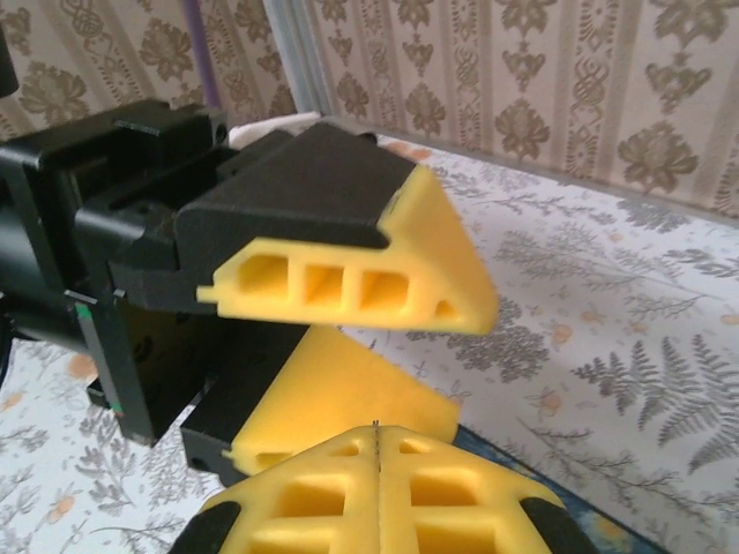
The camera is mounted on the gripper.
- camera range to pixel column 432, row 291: 4 inches.
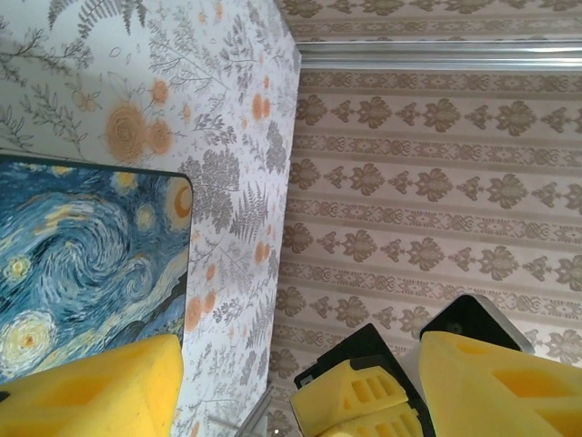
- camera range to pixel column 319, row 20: 26 inches.
